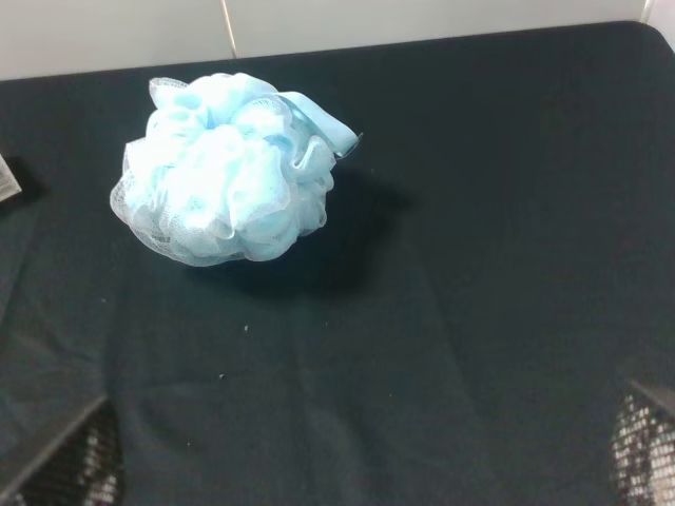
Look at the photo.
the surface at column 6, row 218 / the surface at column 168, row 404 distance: 23 centimeters
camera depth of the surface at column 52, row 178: 55 centimeters
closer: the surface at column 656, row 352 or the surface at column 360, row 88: The surface at column 656, row 352
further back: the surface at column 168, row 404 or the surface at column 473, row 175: The surface at column 473, row 175
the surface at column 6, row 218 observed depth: 53 centimeters
